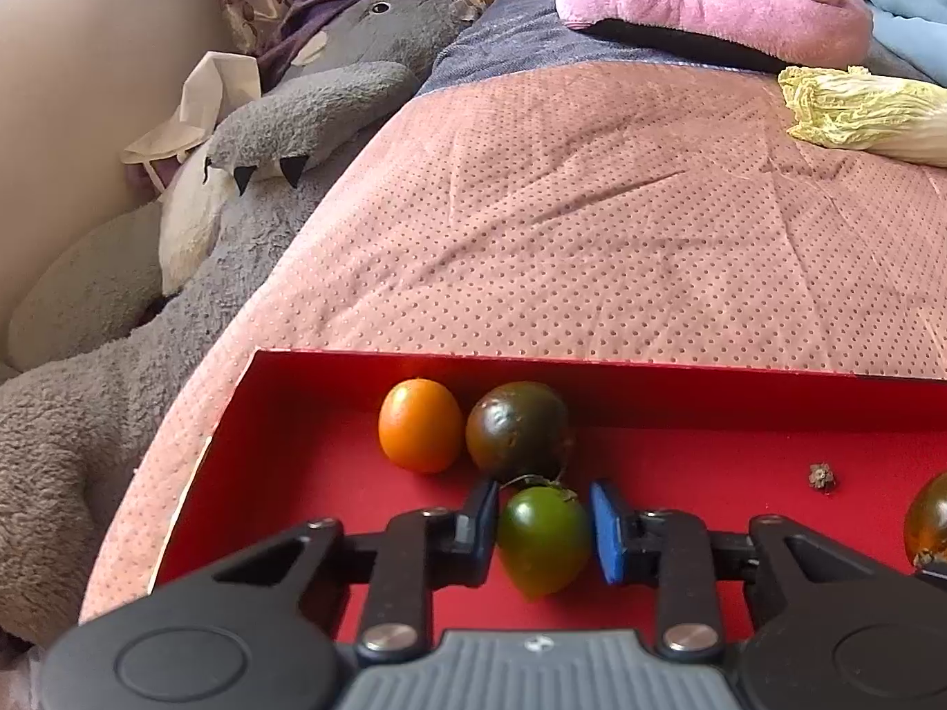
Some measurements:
Q: If an editor dragged the two together until they overlapped, respecting occlusion by depth, which of the napa cabbage or the green tomato located at [542, 540] would stay fully visible?
A: The green tomato
Q: In this frame rotated by 180 degrees, is the green tomato located at [542, 540] to the left or right of the napa cabbage?
A: Right
Q: If an ultrasonic sensor beside the lens pinged both, which echo would return last: the napa cabbage or the orange tomato located at [419, 424]?
A: The napa cabbage
Q: Consider two statements: the dark tomato located at [518, 428] is to the right of the napa cabbage, and the dark tomato located at [518, 428] is to the left of the napa cabbage. Which statement holds, the second claim or the first claim?
A: The second claim
